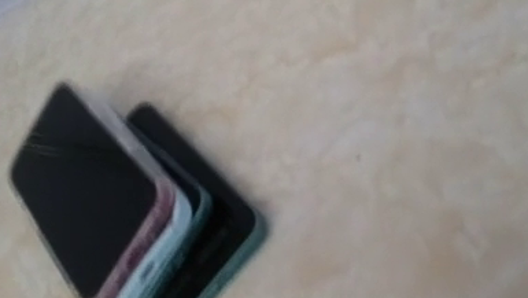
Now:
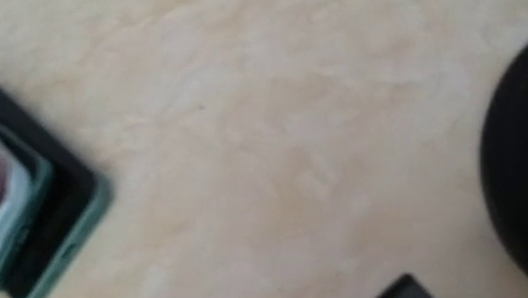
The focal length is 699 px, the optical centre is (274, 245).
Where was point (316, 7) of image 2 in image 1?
[474, 74]
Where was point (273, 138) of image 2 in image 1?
[429, 198]
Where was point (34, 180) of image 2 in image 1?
[196, 210]
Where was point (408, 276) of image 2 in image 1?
out of view
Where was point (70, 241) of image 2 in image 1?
[226, 271]
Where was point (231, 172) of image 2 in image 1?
[386, 225]
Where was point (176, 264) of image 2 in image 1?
out of view
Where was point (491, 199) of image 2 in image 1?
out of view
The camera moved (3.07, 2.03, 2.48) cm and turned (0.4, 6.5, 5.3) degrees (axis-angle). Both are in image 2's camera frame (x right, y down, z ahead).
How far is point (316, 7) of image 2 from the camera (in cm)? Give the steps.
Match in image 1: (474, 74)
Lens distortion: too large to triangulate
Depth by eye ~ 29.5 cm
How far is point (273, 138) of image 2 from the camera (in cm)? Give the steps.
Match in image 1: (429, 198)
Lens distortion: small
Corrected for the turn = (429, 198) rotated by (-0.4, -6.5, -5.3) degrees = (343, 193)
Parallax in x = 343 - 273 = 70 px
Pixels from centre = 343 - 274 = 69 px
Depth = (focal length * move right - pixels from centre * move ahead) / parallax = (699 * 3.07 - 69 * 2.48) / 70 = (2145.93 - 171.12) / 70 = 1974.81 / 70 = 28.2 cm
